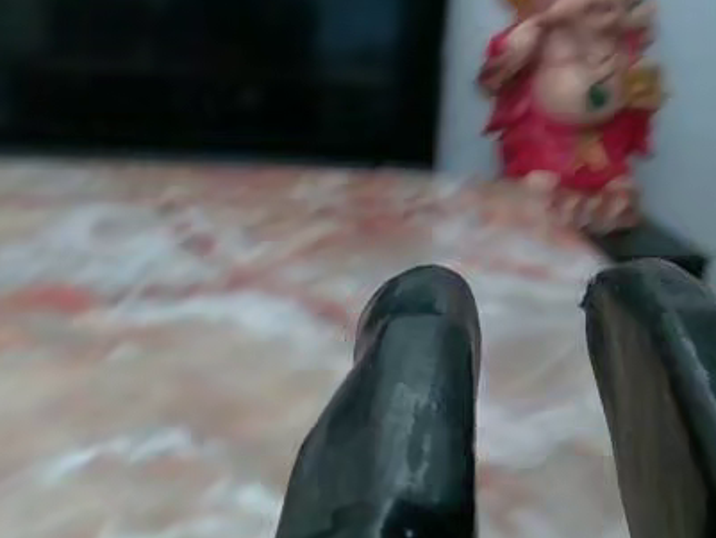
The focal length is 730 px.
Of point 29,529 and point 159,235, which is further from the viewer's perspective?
point 159,235

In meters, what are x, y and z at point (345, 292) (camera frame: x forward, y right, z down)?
(0.524, -0.008, 0.017)

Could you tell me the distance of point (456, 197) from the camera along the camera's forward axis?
825mm

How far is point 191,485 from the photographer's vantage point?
314 millimetres

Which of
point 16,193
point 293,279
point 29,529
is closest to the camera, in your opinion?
point 29,529

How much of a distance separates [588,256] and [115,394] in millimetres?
429

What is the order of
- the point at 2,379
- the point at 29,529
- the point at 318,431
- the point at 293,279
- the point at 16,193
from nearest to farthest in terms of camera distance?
the point at 318,431 → the point at 29,529 → the point at 2,379 → the point at 293,279 → the point at 16,193

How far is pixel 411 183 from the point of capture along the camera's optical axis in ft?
2.85

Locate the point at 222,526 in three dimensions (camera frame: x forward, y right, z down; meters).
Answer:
(0.290, -0.054, 0.103)

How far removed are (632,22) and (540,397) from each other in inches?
41.80

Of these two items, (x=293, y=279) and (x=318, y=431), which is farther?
(x=293, y=279)

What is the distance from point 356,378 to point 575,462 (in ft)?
0.97

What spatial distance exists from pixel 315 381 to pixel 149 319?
0.13 metres

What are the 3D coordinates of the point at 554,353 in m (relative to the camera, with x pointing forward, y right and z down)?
(0.448, 0.125, 0.053)

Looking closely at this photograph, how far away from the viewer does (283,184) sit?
0.83 metres

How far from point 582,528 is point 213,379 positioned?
209 millimetres

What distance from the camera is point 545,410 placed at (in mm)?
382

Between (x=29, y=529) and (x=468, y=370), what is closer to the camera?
(x=468, y=370)

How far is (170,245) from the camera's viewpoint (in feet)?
1.97

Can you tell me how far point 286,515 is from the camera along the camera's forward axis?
0.218ft

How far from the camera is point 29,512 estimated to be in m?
0.30

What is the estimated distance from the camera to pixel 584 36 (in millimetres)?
1222

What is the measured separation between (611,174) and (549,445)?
3.418ft
